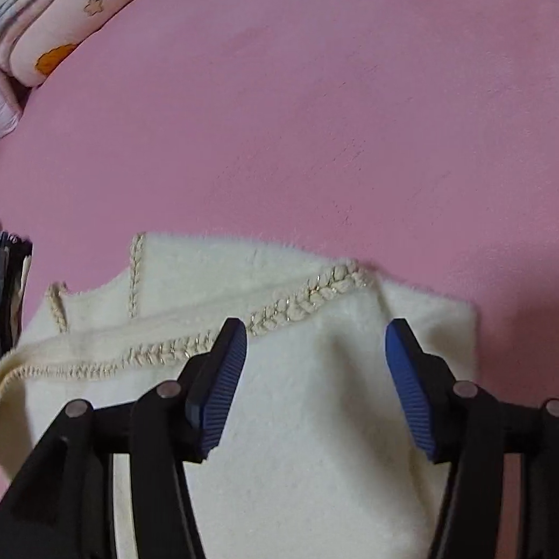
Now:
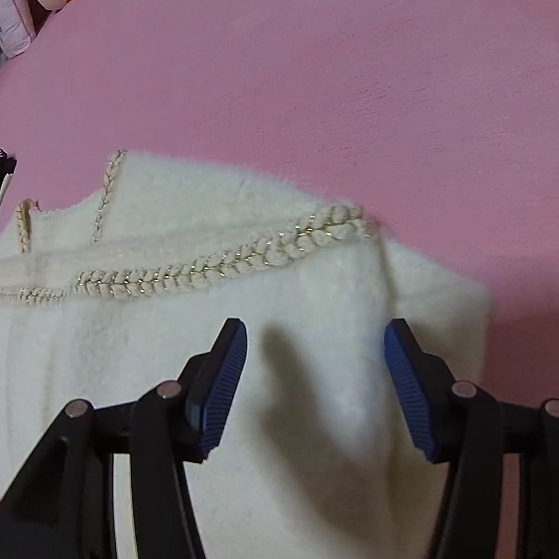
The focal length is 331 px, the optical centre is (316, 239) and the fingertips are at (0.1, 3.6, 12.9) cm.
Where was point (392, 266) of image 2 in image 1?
[390, 304]
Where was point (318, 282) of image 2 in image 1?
[331, 328]
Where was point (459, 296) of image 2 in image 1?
[449, 320]
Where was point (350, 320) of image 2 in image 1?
[362, 354]
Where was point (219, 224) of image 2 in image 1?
[243, 290]
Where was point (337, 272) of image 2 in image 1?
[346, 319]
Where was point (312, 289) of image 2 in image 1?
[328, 335]
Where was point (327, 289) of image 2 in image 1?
[339, 333]
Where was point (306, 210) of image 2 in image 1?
[313, 270]
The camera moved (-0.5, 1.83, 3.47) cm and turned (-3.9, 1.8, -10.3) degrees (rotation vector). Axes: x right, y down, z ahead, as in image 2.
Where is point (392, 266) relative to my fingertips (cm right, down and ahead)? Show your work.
Same point in image 1: (390, 304)
Lens distortion: small
Corrected for the turn = (390, 304) rotated by (3.9, -1.8, 10.3) degrees = (368, 292)
Parallax in y = 292 - 266 = 26 px
Pixels from centre = 292 - 239 = 53 px
Depth = (focal length * move down - pixels from centre * move ahead) / parallax = (331 * 1.83 - 53 * 3.47) / 26 = (605.73 - 183.91) / 26 = 421.82 / 26 = 16.2 cm
Right of the camera = (x - centre x) * depth / focal length = (392 - 316) * 16.2 / 331 = 3.7 cm
Down from the camera = (y - centre y) * depth / focal length = (266 - 239) * 16.2 / 331 = 1.3 cm
Offset = (right, down, depth) - fingertips = (3.7, 1.3, 16.2) - (0.1, 3.6, 12.9) = (3.6, -2.3, 3.3) cm
Would the fingertips close on that exact spot? no
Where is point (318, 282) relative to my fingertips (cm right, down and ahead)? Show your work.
Same point in image 1: (331, 328)
Lens distortion: too large to triangulate
Estimated depth ≈ 15.4 cm
Right of the camera = (x - centre x) * depth / focal length = (318 - 316) * 15.4 / 331 = 0.1 cm
Down from the camera = (y - centre y) * depth / focal length = (282 - 239) * 15.4 / 331 = 2.0 cm
Offset = (right, down, depth) - fingertips = (0.1, 2.0, 15.4) - (0.1, 3.6, 12.9) = (0.0, -1.6, 2.5) cm
Would the fingertips close on that exact spot? no
